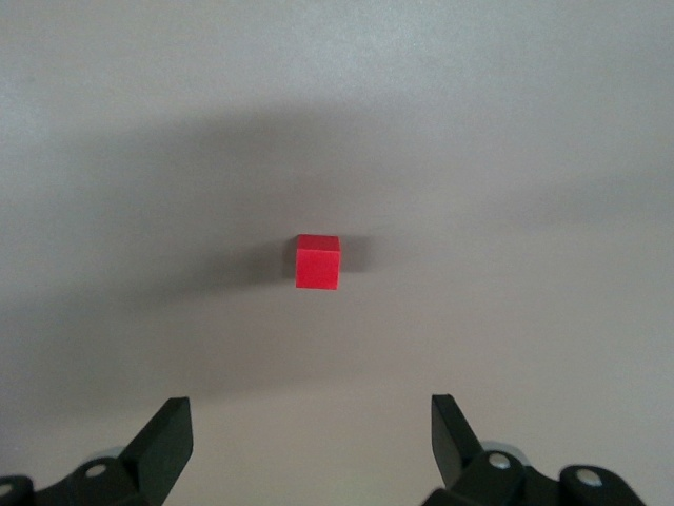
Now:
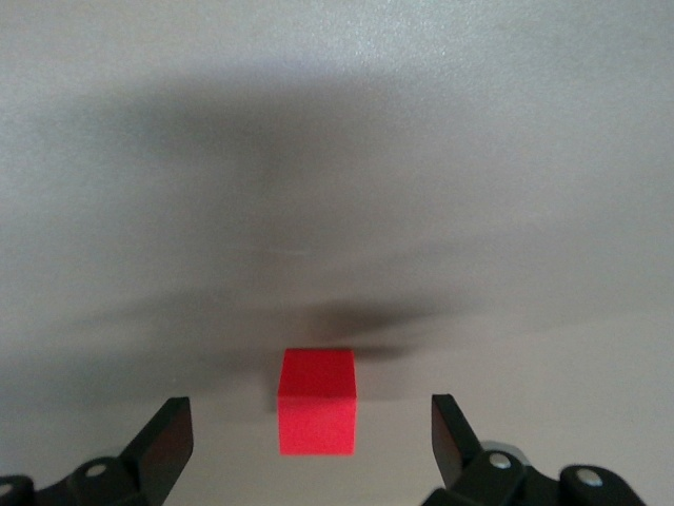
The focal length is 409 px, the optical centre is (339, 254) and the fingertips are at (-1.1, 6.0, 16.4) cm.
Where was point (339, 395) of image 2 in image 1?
[331, 250]
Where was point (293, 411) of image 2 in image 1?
[304, 258]
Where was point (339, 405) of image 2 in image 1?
[331, 255]
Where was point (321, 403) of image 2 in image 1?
[320, 253]
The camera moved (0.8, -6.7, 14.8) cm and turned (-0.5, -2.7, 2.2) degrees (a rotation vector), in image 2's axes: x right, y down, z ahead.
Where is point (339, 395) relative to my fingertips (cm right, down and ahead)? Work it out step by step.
Same point in image 1: (331, 250)
Lens distortion: small
Corrected for the turn = (331, 250) rotated by (0.5, 2.7, -2.2) degrees = (350, 246)
Shift in y = 246 - 395 = -149 px
Pixels from centre = 246 - 254 = -8 px
Depth = (focal length × move down - pixels from centre × move ahead) / shift = (409 × (-6.7) - (-8) × 14.8) / (-149) = (-2740.3 - (-118.4)) / (-149) = -2621.9 / (-149) = 17.6 cm
Right of the camera = (x - centre x) × depth / focal length = (339 - 339) × 17.6 / 409 = 0.0 cm
Down from the camera = (y - centre y) × depth / focal length = (395 - 254) × 17.6 / 409 = 6.1 cm
Offset = (right, down, depth) - fingertips = (0.0, 6.1, 17.6) - (-1.1, 6.0, 16.4) = (1.1, 0.1, 1.2) cm
Is that point where the fingertips would close? maybe
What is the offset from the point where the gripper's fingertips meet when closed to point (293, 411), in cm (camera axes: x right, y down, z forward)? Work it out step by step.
Same point in image 1: (304, 258)
Lens distortion: small
Corrected for the turn = (304, 258) rotated by (0.5, 2.7, -2.2) degrees = (323, 255)
Shift in y = 255 - 411 = -156 px
Pixels from centre = 255 - 254 = 1 px
Depth = (focal length × move down - pixels from centre × move ahead) / shift = (409 × (-6.7) - 1 × 14.8) / (-156) = (-2740.3 - 14.8) / (-156) = -2755.1 / (-156) = 17.7 cm
Right of the camera = (x - centre x) × depth / focal length = (293 - 339) × 17.7 / 409 = -2.0 cm
Down from the camera = (y - centre y) × depth / focal length = (411 - 254) × 17.7 / 409 = 6.8 cm
Offset = (right, down, depth) - fingertips = (-2.0, 6.8, 17.7) - (-1.1, 6.0, 16.4) = (-0.9, 0.8, 1.3) cm
Is that point where the fingertips would close? maybe
